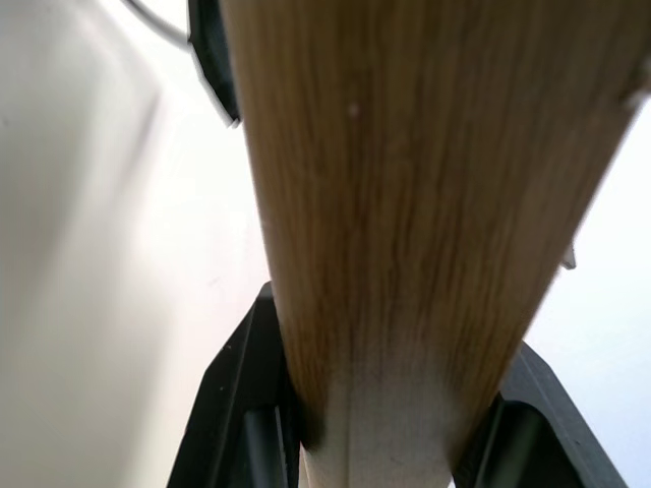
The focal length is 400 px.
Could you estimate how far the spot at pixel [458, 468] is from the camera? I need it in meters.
0.068 meters

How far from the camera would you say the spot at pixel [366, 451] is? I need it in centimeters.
6.4 centimeters

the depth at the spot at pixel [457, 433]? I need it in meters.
0.062 meters

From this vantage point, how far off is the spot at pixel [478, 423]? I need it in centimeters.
6.1 centimeters

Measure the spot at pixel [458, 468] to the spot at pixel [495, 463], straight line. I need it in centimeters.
0.8 centimeters

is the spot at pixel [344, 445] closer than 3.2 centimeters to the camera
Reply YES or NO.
NO

